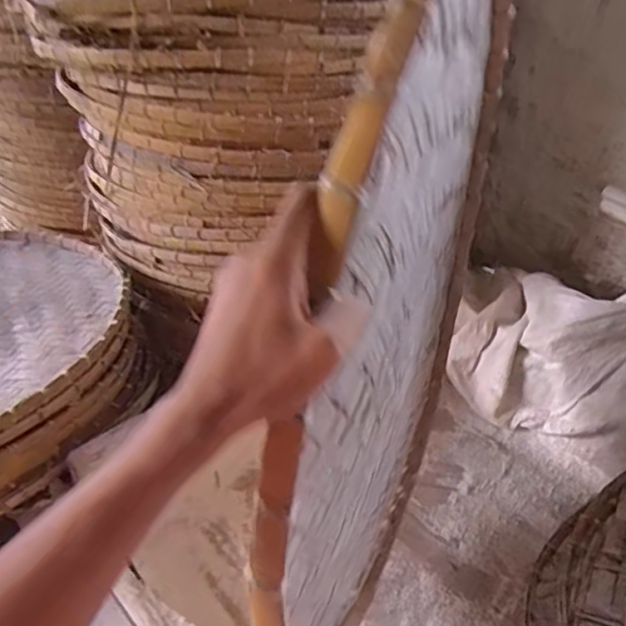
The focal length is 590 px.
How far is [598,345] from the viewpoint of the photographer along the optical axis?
1.038m

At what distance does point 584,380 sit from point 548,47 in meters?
0.663

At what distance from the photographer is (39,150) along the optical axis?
153.6cm

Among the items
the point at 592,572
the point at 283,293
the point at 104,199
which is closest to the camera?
the point at 283,293

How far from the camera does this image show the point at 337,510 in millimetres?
456

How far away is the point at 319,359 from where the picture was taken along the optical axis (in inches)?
11.02

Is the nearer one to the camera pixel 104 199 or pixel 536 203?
pixel 104 199

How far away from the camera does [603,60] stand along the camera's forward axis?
3.665 ft

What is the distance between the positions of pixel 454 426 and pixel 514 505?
0.180 m

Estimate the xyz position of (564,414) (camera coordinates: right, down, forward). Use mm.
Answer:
(467, 188, 1067)

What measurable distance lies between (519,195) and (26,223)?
1.271 m

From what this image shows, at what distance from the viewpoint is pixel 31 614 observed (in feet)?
0.895

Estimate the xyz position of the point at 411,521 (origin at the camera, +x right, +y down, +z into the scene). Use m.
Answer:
(0.154, 0.327, 0.903)

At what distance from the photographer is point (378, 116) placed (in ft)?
1.044

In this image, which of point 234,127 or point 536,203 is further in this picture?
point 536,203

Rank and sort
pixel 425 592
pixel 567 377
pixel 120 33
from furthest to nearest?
pixel 567 377 → pixel 120 33 → pixel 425 592

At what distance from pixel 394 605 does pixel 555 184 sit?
3.050 feet

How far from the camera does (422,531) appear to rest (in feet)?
2.934

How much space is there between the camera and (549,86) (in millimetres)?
1198

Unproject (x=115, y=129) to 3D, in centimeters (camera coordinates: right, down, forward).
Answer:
(-32.6, -30.4, 100.8)

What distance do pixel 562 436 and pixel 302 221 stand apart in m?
0.933

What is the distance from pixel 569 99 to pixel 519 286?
0.384 metres

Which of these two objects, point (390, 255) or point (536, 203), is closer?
point (390, 255)
